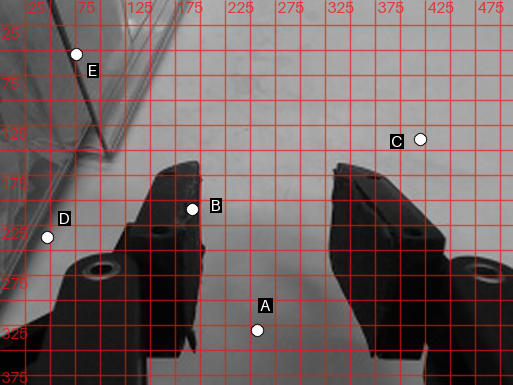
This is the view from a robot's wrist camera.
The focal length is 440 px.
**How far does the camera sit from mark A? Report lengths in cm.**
11.4

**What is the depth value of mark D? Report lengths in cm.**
12.7

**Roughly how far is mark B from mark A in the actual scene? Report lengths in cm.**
4.5

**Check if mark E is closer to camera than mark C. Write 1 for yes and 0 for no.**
1

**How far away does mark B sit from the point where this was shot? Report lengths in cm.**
8.5

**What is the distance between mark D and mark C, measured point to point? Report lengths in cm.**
12.3

